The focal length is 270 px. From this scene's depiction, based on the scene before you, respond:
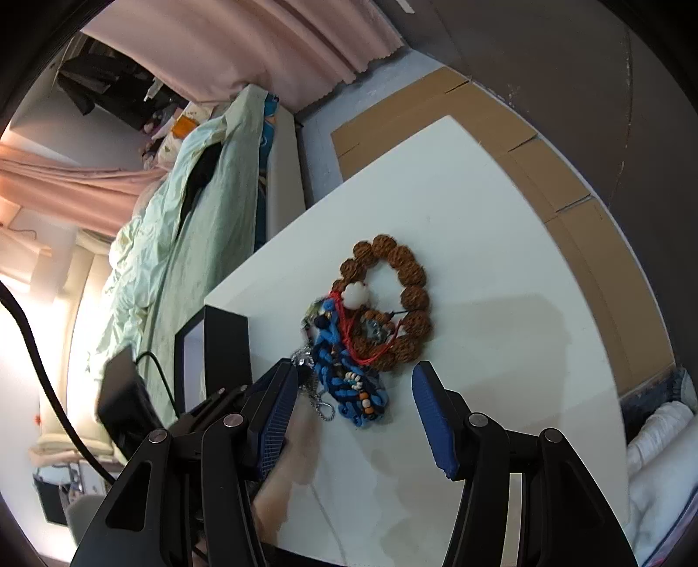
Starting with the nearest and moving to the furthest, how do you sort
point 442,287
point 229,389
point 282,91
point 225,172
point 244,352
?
point 442,287
point 229,389
point 244,352
point 225,172
point 282,91

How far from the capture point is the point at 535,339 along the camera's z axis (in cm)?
12.8

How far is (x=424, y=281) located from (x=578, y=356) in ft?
0.37

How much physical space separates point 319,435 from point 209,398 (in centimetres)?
10.3

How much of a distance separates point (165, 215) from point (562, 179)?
1.11 meters

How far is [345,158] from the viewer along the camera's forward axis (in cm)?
100.8

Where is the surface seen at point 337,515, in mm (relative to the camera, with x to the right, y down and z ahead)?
(-13, 176, 169)

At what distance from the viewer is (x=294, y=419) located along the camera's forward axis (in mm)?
224

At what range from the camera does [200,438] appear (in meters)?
0.07

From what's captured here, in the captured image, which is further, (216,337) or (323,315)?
(216,337)

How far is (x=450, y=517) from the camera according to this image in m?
0.12

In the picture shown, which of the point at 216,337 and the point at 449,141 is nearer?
the point at 449,141

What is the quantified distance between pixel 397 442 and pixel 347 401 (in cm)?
4.5

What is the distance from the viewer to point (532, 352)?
0.419 ft

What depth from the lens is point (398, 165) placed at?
8.92 inches

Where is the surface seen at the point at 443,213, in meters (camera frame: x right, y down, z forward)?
(0.068, -0.066, 0.187)

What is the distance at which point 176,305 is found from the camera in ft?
1.68

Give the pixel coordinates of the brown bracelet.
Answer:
(406,301)
